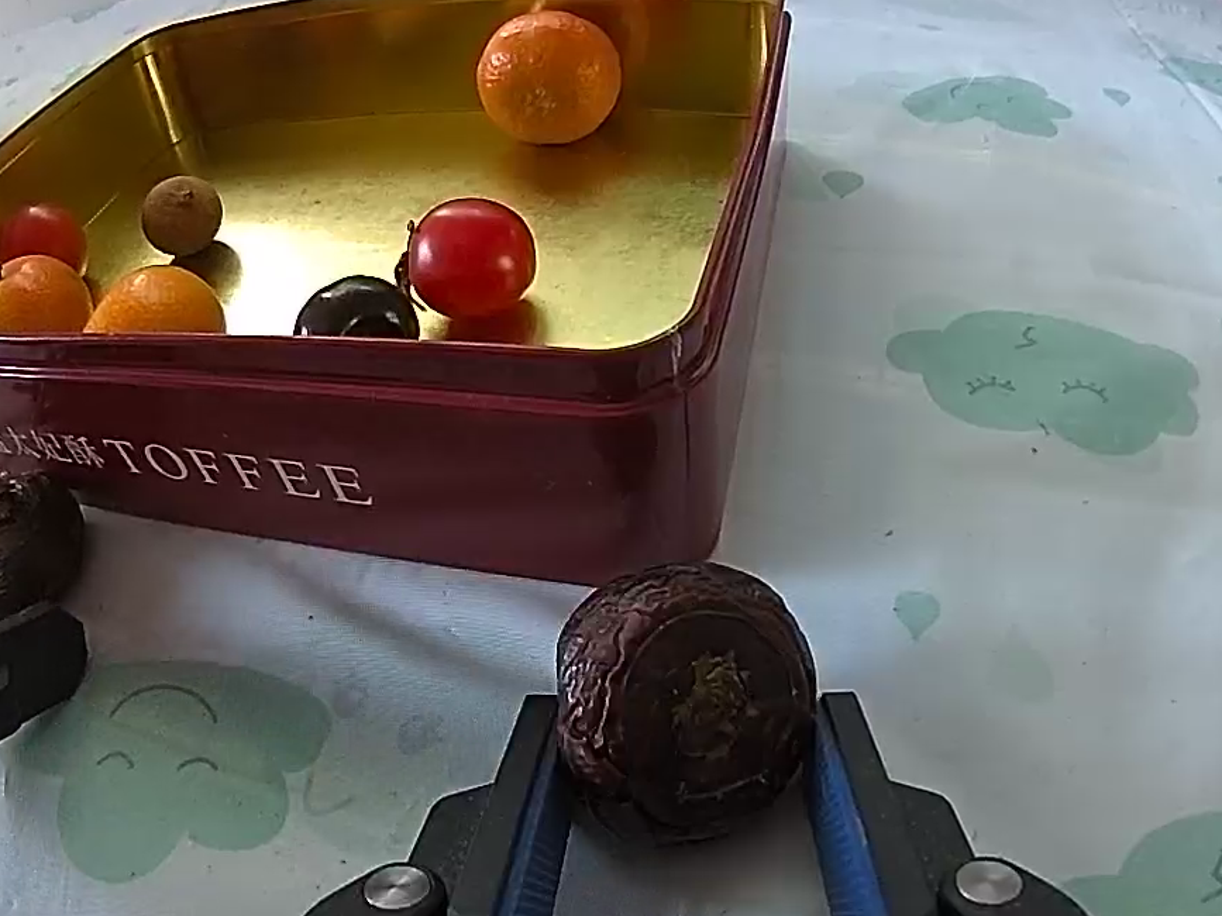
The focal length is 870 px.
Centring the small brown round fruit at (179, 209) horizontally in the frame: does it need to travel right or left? right
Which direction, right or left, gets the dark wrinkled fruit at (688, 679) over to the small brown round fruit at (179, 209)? left
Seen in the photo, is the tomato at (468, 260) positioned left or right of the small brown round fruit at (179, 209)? right
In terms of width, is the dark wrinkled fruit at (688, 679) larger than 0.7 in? yes
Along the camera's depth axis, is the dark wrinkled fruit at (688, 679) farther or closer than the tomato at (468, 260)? closer
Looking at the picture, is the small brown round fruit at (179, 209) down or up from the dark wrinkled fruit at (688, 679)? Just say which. up
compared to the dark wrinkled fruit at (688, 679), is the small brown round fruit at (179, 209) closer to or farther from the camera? farther
